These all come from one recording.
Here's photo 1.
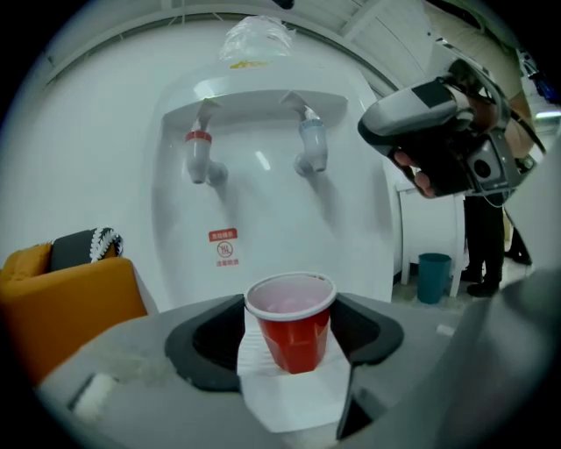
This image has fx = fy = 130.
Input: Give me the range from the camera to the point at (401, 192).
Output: As far as I can tell, the point at (401, 192) is 0.833 metres from the camera.
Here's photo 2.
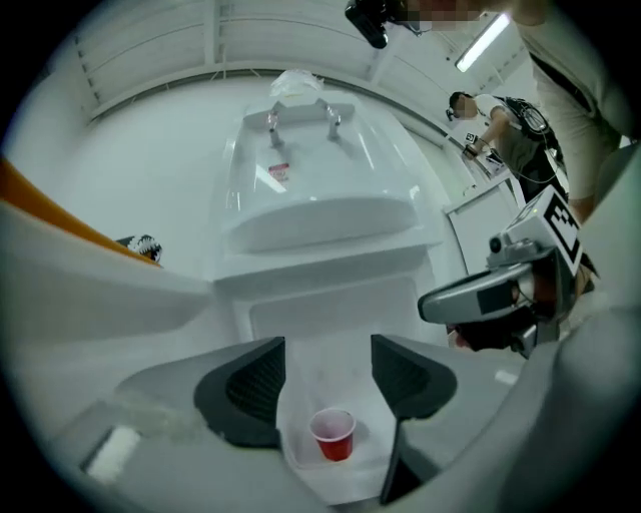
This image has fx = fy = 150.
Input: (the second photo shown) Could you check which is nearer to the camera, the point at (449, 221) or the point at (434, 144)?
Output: Comparing the point at (449, 221) and the point at (434, 144), the smaller distance from the camera belongs to the point at (449, 221).
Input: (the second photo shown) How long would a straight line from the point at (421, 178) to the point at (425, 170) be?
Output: Taking depth into account, the point at (421, 178) and the point at (425, 170) are 0.210 metres apart.
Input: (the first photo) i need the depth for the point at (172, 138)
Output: From the lens, the point at (172, 138) is about 0.371 metres away.
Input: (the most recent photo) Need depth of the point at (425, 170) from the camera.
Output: The image puts the point at (425, 170) at a depth of 1.022 metres.
